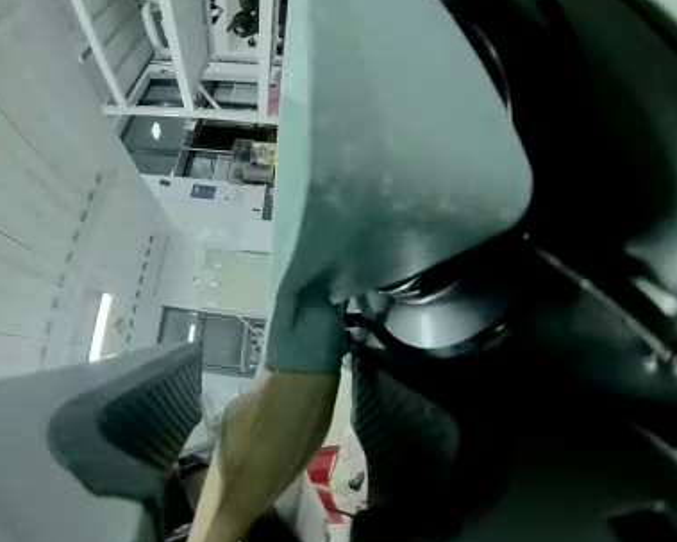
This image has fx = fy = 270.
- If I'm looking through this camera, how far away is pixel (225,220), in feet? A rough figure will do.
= 13
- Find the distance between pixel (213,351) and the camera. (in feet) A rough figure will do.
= 13
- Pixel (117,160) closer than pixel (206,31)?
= No.
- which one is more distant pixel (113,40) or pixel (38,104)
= pixel (38,104)
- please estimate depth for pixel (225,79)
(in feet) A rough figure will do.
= 14
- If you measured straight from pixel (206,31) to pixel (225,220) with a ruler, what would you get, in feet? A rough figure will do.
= 10
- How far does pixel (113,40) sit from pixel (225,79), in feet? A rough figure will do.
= 15
